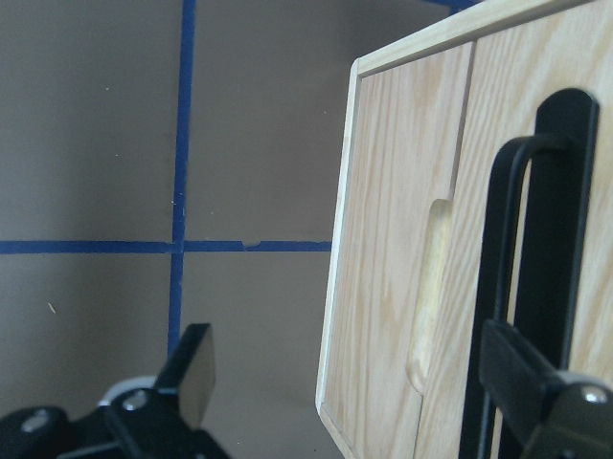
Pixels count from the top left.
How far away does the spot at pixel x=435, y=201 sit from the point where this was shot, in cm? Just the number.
27.8
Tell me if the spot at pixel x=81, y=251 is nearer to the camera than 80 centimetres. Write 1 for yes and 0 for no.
1
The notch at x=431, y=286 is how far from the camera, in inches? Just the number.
11.1
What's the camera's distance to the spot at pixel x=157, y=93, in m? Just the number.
0.352
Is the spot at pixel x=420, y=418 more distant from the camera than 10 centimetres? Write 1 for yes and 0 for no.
1
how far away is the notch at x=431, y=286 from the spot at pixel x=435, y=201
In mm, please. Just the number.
54
